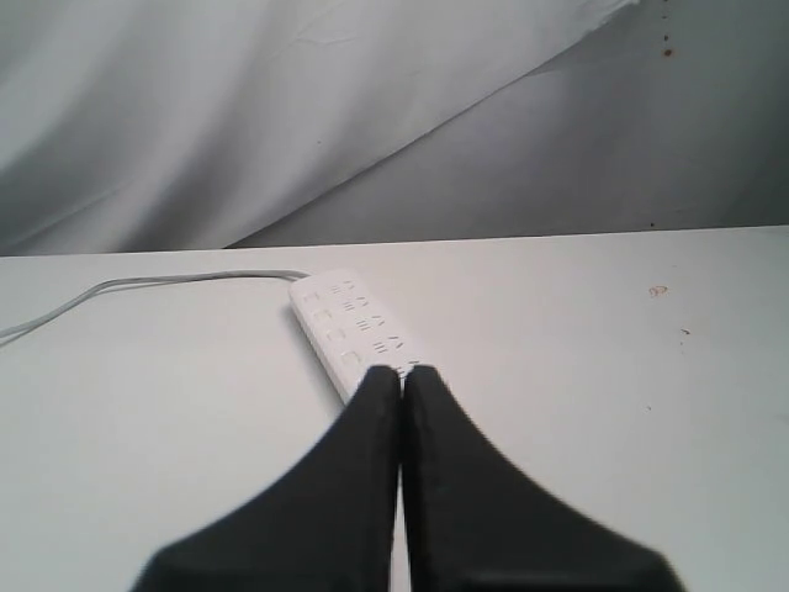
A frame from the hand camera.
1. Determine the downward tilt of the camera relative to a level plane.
27°
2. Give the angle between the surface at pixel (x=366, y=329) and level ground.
1°
